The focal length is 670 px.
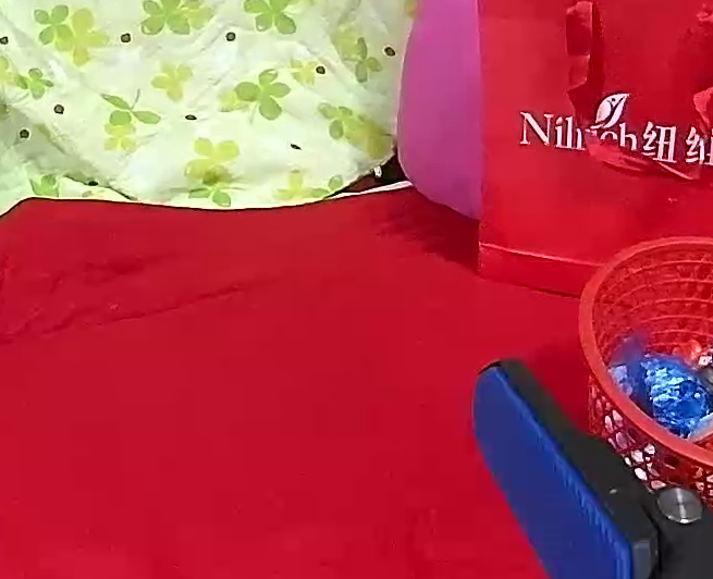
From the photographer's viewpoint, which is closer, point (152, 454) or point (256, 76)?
point (152, 454)

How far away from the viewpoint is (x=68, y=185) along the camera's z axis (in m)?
1.14

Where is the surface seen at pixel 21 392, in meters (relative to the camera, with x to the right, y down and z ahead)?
(-0.364, 0.126, 0.674)

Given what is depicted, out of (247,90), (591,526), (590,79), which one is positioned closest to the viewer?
(591,526)

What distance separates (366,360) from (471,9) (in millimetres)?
480

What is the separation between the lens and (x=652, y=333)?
21.66 inches

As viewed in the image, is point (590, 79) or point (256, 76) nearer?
point (590, 79)

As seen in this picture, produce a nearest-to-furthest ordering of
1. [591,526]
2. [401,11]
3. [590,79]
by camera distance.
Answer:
[591,526], [590,79], [401,11]

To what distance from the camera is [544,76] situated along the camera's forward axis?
2.099 feet

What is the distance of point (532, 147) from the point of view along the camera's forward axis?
2.240 feet

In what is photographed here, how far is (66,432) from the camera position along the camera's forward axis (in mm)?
612

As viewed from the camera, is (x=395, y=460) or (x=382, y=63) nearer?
(x=395, y=460)

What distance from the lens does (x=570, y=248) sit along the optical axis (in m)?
0.71

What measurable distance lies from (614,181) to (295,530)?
45.0 cm

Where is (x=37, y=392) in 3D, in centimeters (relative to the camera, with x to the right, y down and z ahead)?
(-34.2, 12.3, 67.2)

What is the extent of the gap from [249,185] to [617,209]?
669 millimetres

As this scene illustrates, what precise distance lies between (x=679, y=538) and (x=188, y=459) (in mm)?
544

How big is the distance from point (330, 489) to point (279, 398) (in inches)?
5.35

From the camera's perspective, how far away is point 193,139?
1.13m

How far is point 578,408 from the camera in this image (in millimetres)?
572

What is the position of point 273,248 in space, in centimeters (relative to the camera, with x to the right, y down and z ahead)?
(-11.4, -5.6, 91.7)

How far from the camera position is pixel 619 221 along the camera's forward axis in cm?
66.6

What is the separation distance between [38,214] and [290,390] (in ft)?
1.67
